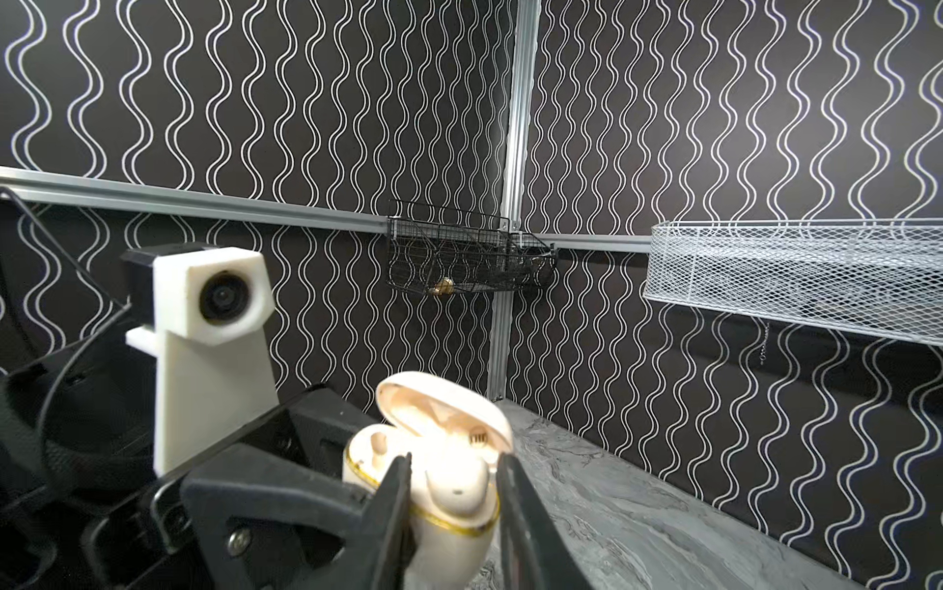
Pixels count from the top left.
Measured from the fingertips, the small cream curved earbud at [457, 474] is 5 mm away.
